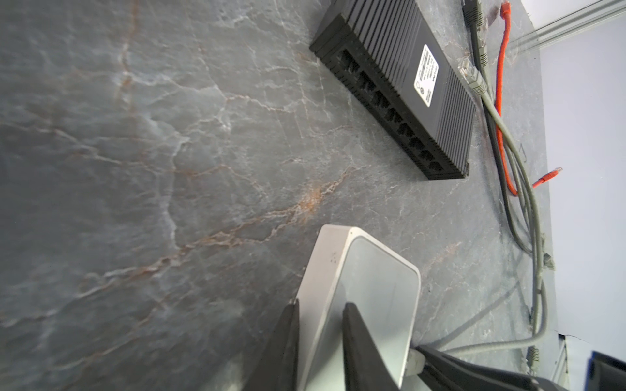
What's the left-right and up-down distance between where the gripper is pointing and the black multi-port switch at pixel <407, 85>? Give it in inches. Reply in plain English.
Answer: Just 2.2 in to the right and 3.2 in up.
Quick one: lateral offset from the jaws to the plug? Give it in inches. Reply in plain English.
Answer: Just about 2.5 in to the right.
Shift needed to aim at the white switch at pixel <373, 281>, excluding any forward motion? Give it in inches. Reply in plain English.
Answer: Move 1.1 in to the right and 0.2 in up to align with the white switch at pixel <373, 281>.
What's the range from the camera to the black multi-port switch at pixel <407, 85>? Give it in inches. Reply in plain English.
Answer: Its depth is about 5.1 in.
To get the plug straight ahead of the gripper, up or down in its camera view? Reply in plain English.
Answer: Down from the camera's view.
Distance the end effector must still advance to draw even with the plug? Give it in inches. Reply in plain English.
Answer: Around 0.8 in to go.
